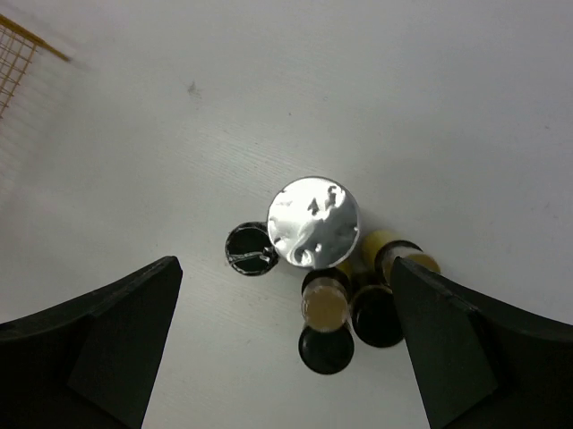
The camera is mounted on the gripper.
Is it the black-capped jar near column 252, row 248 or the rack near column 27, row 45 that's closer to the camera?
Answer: The black-capped jar.
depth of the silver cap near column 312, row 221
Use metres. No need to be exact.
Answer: 0.21 m.
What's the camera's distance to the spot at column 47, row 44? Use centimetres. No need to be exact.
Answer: 40 cm.
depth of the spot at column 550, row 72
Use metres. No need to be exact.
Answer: 0.33 m.
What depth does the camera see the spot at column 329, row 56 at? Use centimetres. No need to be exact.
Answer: 36 cm.
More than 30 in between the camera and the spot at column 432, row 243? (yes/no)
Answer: No.
